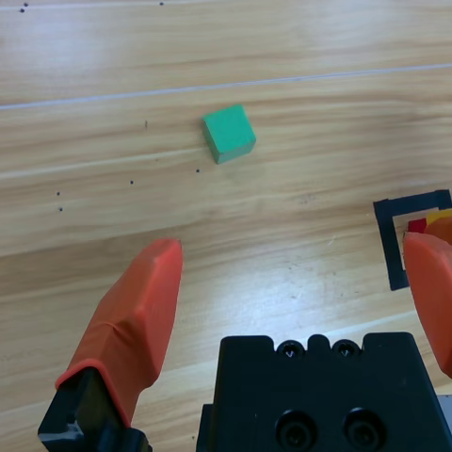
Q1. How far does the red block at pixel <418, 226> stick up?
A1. about 2 cm

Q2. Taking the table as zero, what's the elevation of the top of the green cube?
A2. about 4 cm

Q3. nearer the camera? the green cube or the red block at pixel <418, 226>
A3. the green cube

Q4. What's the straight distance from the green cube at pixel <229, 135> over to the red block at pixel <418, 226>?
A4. about 23 cm

